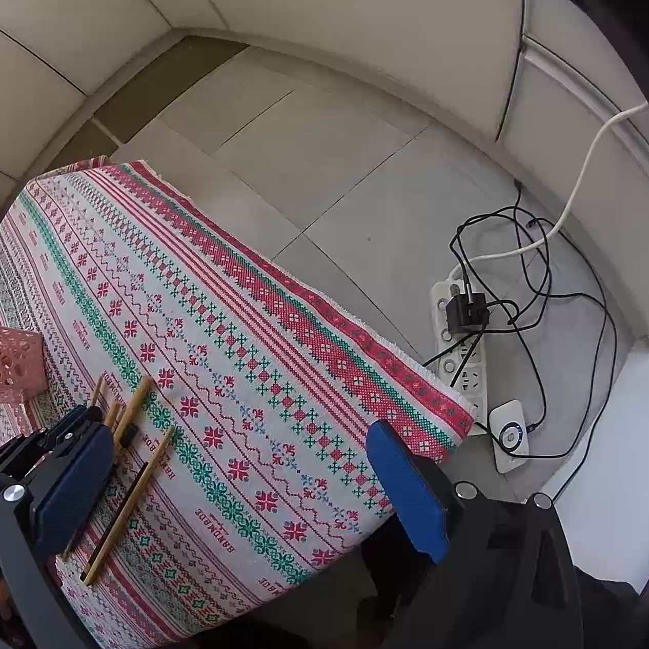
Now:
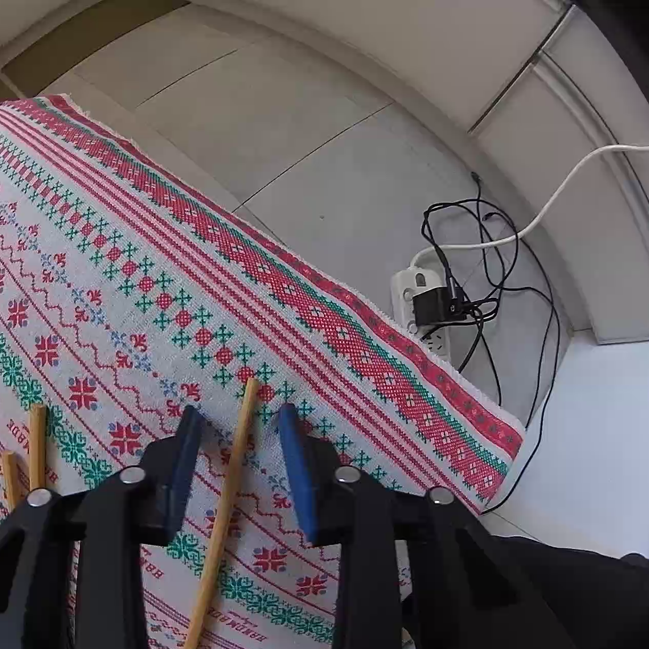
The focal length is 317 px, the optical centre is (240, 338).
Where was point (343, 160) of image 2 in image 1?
[388, 185]
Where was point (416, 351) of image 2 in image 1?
[362, 334]
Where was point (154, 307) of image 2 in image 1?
[189, 304]
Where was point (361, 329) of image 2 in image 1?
[313, 316]
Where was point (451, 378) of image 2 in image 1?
[394, 355]
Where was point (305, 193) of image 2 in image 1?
[355, 219]
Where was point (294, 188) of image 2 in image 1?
[345, 215]
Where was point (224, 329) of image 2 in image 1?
[223, 315]
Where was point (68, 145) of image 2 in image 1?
[145, 205]
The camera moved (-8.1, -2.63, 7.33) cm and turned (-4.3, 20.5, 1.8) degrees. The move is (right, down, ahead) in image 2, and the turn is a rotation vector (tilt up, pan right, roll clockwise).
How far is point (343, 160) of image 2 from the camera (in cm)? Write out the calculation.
In image 1: (388, 185)
Lens distortion: too large to triangulate
Depth: about 39.4 cm
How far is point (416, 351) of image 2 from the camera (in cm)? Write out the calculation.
In image 1: (362, 334)
Lens distortion: too large to triangulate
Depth: about 14.0 cm
